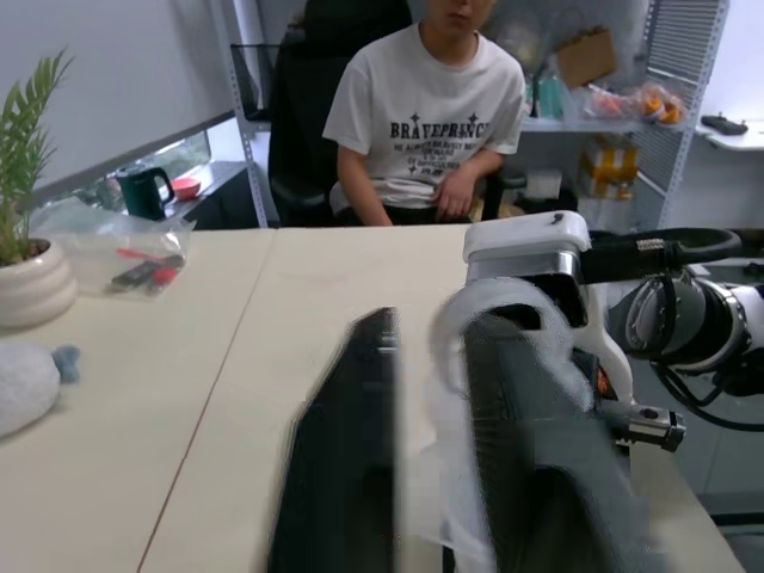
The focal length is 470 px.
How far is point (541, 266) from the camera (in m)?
0.165
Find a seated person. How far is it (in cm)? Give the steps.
Location: (433, 115)
Edges: (330, 113), (523, 113)
Span in pixels = 523 − 330 = 193 px
Real span ≈ 49.9 cm
Distance from the camera = focal length × real span / span in pixels = 470 × 49.9 / 193 = 121.5 cm
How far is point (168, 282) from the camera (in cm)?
59.9
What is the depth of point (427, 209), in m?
1.241
